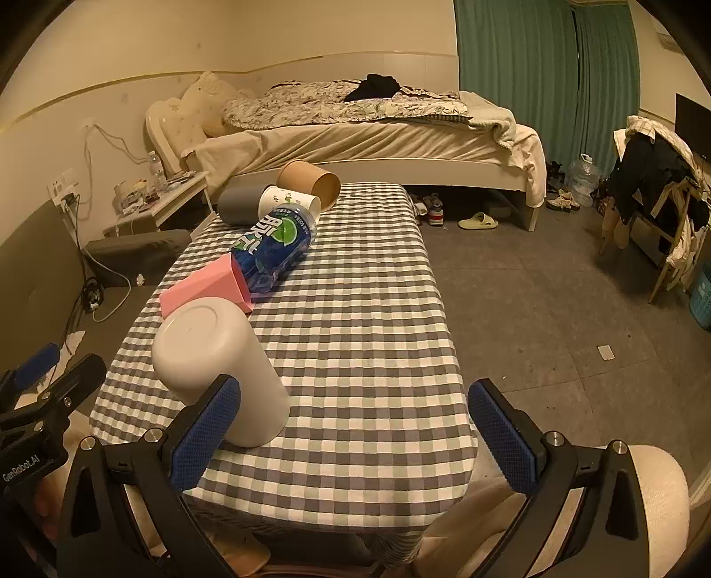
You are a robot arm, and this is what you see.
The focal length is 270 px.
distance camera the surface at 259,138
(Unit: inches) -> roughly 45 in
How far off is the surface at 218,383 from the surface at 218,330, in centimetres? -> roughly 5 cm
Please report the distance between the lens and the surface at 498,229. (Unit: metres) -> roughly 1.38 m
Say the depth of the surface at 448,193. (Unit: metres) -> roughly 1.53 m
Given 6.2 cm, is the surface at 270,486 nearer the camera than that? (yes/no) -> no
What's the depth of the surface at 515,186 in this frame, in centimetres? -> roughly 118 cm
